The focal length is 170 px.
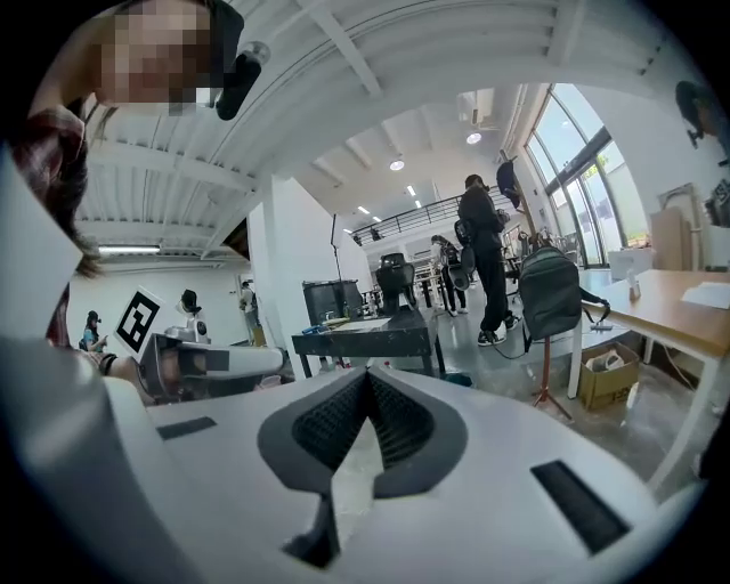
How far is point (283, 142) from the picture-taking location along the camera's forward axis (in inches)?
58.97

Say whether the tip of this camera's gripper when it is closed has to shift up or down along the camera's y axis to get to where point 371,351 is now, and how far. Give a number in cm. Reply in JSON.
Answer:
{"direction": "down", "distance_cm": 31.0}

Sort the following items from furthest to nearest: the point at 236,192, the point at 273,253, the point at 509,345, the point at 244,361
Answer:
the point at 236,192 > the point at 273,253 > the point at 509,345 > the point at 244,361

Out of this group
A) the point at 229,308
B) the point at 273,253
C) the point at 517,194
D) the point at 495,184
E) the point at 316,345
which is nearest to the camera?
the point at 517,194

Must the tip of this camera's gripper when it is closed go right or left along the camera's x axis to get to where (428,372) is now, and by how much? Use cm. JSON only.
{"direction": "right", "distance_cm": 31.8}

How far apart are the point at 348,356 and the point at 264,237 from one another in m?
2.486

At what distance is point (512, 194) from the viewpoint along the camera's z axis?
2.440ft

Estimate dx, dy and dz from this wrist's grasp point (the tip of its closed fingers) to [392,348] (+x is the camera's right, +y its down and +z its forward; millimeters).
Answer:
(137, 268, 765)

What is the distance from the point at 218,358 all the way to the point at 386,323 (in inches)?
40.03

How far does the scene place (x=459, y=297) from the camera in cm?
289.1

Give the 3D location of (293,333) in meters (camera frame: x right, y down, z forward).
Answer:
(-0.779, 0.486, 1.694)

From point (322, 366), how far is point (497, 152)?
8.310 meters

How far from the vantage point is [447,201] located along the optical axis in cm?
580.5

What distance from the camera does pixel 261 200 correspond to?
2.111m

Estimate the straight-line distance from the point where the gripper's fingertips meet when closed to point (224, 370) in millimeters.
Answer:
125

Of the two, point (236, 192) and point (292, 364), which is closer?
point (292, 364)

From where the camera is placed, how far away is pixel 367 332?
0.935 m

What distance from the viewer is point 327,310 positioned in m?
2.460

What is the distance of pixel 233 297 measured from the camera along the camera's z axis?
4229 mm

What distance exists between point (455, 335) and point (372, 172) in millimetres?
5880

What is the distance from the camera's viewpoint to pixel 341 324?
1360mm

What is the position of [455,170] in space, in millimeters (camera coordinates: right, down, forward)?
(3226, -4312, 5249)

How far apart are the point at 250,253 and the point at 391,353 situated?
8.503 ft

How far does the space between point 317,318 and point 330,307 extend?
0.309 m

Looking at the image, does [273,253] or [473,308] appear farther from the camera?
[473,308]

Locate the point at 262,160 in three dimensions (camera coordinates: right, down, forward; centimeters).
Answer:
(-131.1, -158.6, 166.4)

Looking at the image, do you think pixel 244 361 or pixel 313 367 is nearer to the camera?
pixel 244 361
